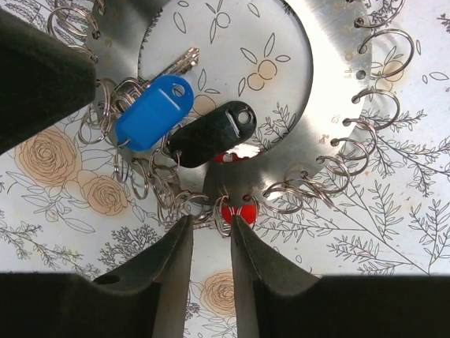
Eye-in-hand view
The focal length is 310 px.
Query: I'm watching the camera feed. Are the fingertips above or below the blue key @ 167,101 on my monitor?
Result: Below.
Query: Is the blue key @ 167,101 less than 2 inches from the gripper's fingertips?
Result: No.
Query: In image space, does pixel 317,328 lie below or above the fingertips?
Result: Below.
